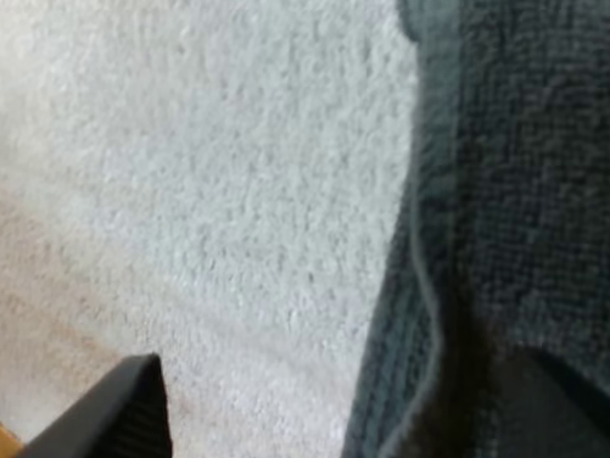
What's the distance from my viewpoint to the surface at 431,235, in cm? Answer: About 16.6 cm.
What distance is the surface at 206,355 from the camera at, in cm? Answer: Maybe 26.2 cm.
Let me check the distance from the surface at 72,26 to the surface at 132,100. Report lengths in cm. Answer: Looks like 4.1 cm.
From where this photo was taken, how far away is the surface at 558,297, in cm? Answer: 15.5 cm or so.
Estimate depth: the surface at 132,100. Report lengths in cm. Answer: Looks like 25.4 cm.
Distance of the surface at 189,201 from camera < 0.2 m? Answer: No
